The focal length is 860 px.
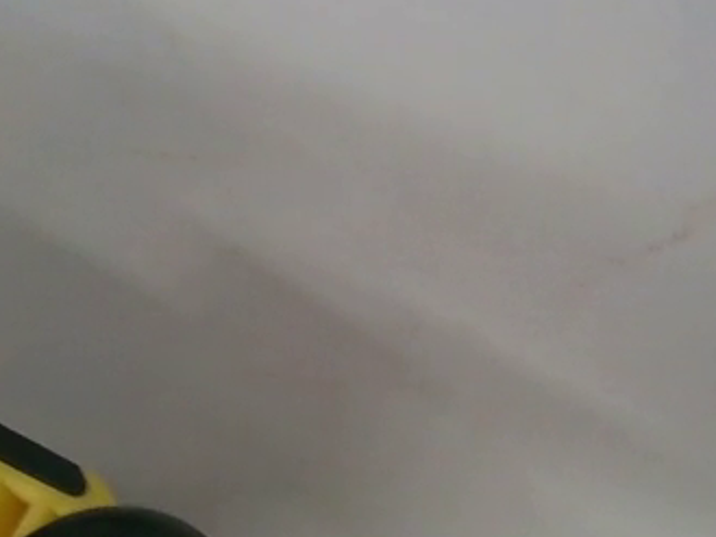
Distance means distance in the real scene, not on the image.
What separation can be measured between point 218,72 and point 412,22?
2.96 inches

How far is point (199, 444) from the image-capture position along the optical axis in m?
0.268

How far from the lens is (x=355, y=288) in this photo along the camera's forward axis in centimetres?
27.1

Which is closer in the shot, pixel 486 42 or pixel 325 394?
pixel 325 394

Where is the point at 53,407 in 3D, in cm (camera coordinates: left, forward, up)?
(10.6, 29.3, -4.9)

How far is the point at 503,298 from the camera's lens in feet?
0.834

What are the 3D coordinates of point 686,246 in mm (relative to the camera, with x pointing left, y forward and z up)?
(-93, 242, 6)

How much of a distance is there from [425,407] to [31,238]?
0.172 meters

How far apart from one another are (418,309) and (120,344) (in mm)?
107

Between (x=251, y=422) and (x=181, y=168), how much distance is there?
102mm

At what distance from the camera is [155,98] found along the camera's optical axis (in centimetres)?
33.1

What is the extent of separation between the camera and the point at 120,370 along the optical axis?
0.289 m

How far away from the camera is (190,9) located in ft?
1.124

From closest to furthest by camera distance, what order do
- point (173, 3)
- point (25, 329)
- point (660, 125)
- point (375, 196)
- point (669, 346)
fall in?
1. point (669, 346)
2. point (660, 125)
3. point (375, 196)
4. point (25, 329)
5. point (173, 3)

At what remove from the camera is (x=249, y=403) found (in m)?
0.268

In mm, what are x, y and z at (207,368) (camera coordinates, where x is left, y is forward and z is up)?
(49, 278, -33)

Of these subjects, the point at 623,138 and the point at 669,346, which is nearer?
the point at 669,346

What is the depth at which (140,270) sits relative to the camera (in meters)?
0.302

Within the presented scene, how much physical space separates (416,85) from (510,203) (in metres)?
0.057

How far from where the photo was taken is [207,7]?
1.115ft

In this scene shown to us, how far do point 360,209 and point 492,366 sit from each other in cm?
7.1

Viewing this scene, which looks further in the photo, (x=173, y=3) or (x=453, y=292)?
(x=173, y=3)

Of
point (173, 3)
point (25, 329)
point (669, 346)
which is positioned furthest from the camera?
point (173, 3)
